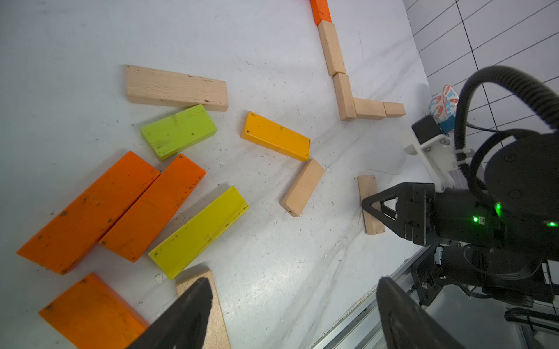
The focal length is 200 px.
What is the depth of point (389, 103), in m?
0.399
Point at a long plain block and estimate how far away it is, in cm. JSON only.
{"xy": [154, 86], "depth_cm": 18.4}
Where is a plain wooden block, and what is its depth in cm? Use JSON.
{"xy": [300, 193], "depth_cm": 24.7}
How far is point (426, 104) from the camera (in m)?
0.528
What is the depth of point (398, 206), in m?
0.249
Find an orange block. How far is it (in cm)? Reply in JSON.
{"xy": [61, 244], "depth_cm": 13.6}
